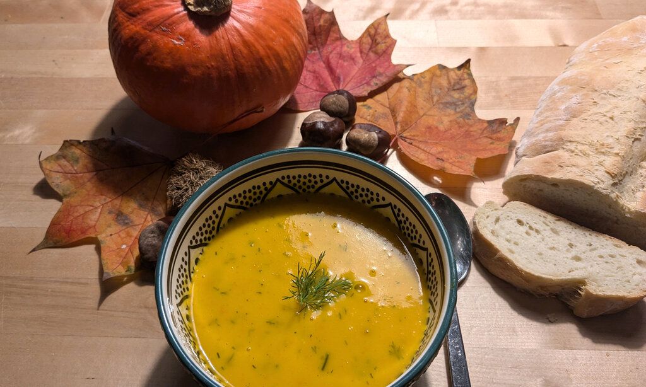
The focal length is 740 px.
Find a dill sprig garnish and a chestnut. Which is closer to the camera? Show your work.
Dill sprig garnish: at (316, 285), depth ≈ 39.2 cm
Chestnut: at (322, 130), depth ≈ 48.9 cm
Depths: 39.2 < 48.9
Answer: dill sprig garnish
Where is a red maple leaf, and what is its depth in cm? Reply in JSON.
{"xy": [438, 119], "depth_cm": 51.4}
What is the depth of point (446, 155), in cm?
49.4
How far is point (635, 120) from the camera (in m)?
0.475
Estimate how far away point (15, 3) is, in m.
0.602
